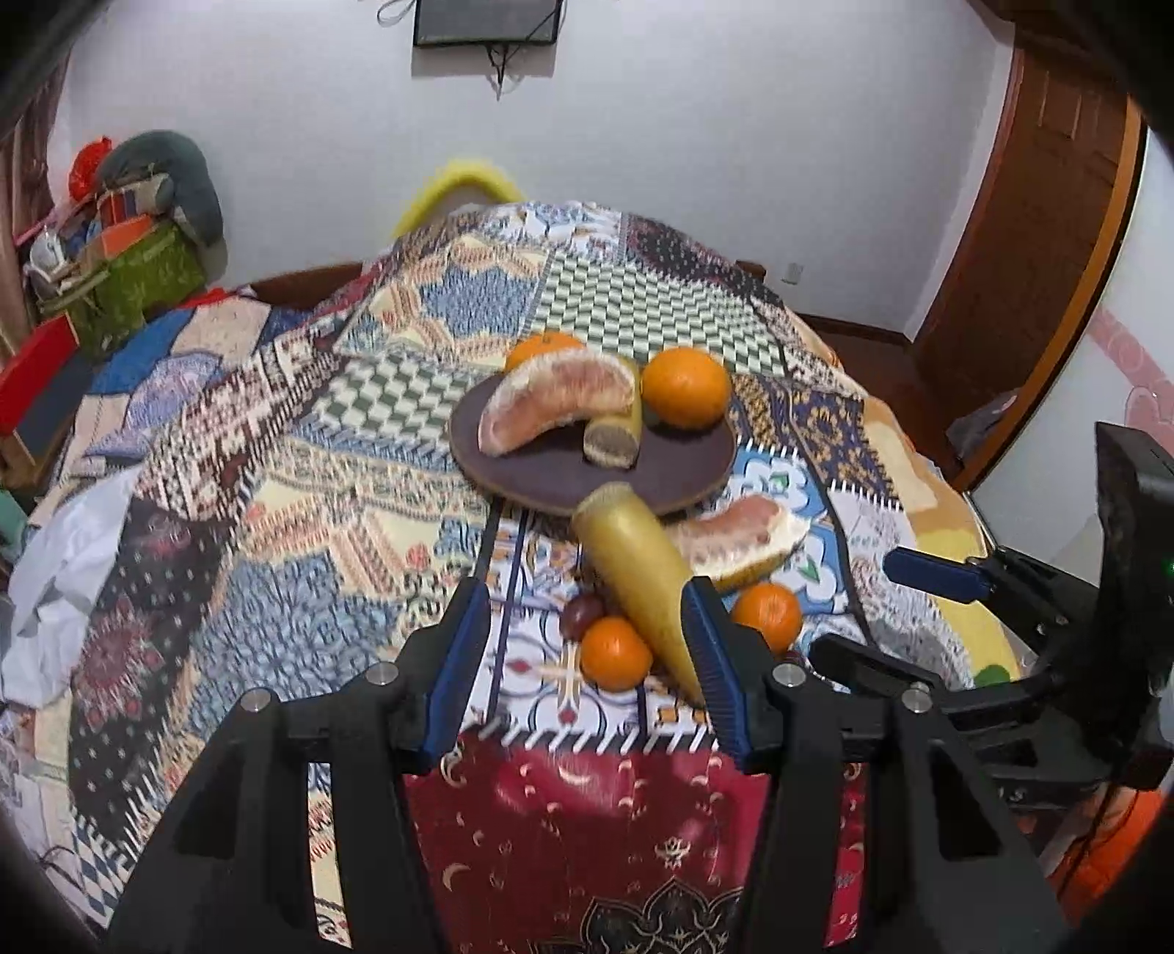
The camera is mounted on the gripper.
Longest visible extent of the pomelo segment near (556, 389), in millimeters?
It measures roughly 97 mm.
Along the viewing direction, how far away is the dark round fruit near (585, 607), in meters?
The camera is 0.208 m from the dark round fruit near (585, 607).
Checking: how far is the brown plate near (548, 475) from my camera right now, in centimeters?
Somewhere near 27.6 cm.
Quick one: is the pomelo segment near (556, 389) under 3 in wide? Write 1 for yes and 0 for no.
1
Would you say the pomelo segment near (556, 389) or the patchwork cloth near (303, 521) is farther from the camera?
Probably the pomelo segment.
